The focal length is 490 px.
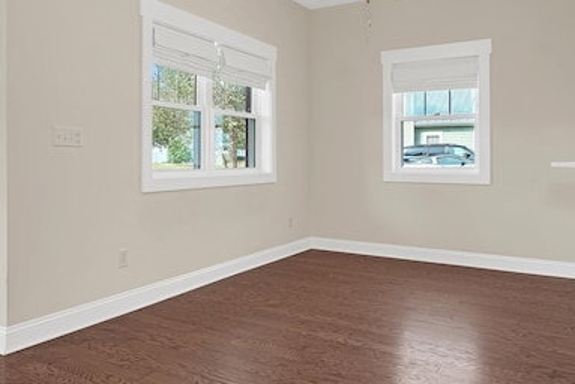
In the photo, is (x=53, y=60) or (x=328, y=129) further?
(x=328, y=129)

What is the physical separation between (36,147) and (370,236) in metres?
3.91

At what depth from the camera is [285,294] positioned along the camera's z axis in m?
3.99

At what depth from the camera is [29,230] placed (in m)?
2.65

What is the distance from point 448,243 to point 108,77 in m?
3.81

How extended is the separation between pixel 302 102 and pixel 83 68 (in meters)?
3.19

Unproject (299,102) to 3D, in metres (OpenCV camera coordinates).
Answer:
(0.12, -1.04, 5.70)

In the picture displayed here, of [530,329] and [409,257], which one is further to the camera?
[409,257]

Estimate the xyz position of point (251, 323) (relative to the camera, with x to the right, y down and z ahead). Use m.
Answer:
(-0.25, 0.85, 3.27)

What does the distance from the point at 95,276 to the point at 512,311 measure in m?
2.88

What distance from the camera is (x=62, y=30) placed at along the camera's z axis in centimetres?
279

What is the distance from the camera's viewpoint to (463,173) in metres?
5.30

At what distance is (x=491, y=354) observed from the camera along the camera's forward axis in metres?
2.90

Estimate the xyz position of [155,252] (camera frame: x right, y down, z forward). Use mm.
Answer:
(-992, 453, 3620)

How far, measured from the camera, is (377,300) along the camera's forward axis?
389 centimetres

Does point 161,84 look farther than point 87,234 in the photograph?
Yes

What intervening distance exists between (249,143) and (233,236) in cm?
106

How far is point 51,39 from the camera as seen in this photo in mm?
2721

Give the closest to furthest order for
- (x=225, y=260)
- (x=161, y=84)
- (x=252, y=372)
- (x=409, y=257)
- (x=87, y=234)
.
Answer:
1. (x=252, y=372)
2. (x=87, y=234)
3. (x=161, y=84)
4. (x=225, y=260)
5. (x=409, y=257)

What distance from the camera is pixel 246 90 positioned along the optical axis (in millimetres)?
5031

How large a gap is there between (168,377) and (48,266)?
1.02 m

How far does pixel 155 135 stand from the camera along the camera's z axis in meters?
3.79

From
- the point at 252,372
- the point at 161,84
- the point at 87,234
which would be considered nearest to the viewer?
the point at 252,372
